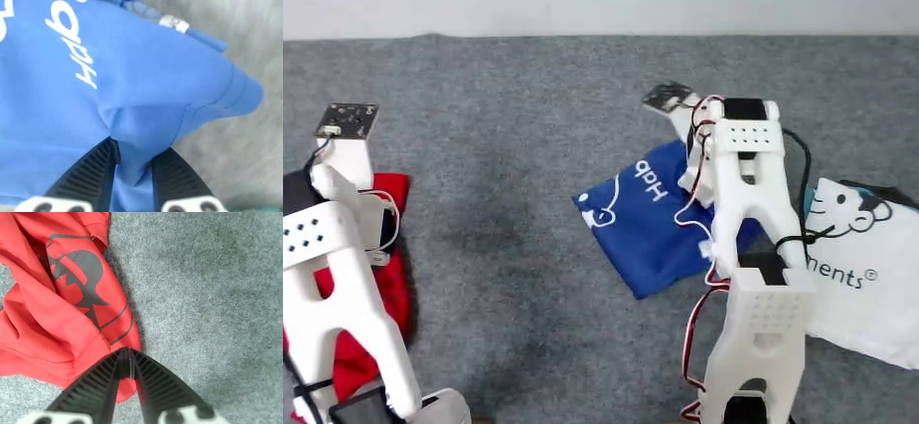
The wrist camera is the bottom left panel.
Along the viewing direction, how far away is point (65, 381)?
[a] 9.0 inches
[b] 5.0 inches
a
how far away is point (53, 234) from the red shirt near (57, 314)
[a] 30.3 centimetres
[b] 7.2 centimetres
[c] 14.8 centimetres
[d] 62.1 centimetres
b
